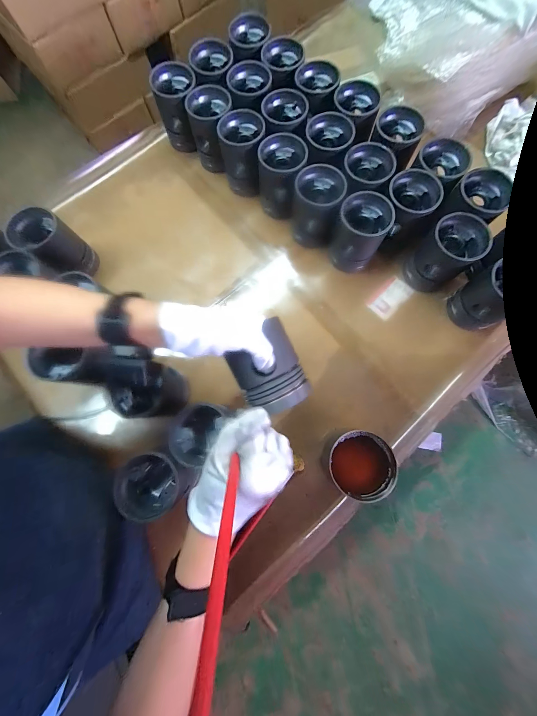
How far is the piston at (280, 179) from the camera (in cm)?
50.7
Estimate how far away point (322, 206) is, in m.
0.446
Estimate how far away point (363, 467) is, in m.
0.361
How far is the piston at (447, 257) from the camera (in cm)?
46.0
